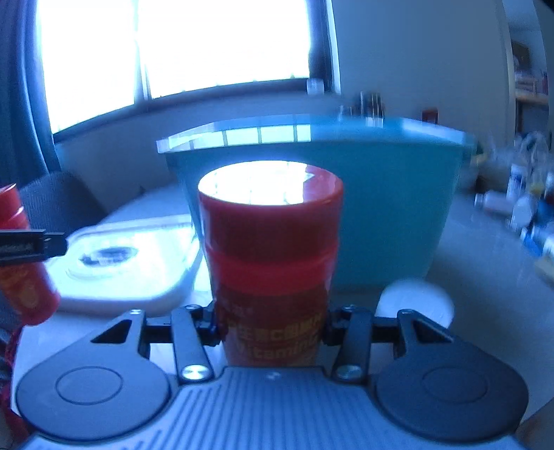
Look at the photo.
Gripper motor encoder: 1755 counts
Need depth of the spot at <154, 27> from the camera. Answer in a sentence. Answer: The range from the camera to the spot at <154, 27> is 73.6 cm.
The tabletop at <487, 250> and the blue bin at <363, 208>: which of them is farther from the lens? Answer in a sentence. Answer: In this photo, of the tabletop at <487, 250> and the blue bin at <363, 208>, the more distant one is the tabletop.
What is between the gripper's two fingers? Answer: A shiny red cylindrical container
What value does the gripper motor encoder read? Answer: 1755 counts
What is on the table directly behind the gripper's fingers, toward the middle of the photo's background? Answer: It is a large open plastic bin.
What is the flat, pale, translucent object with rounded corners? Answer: It looks like a plastic lid or shallow tray.
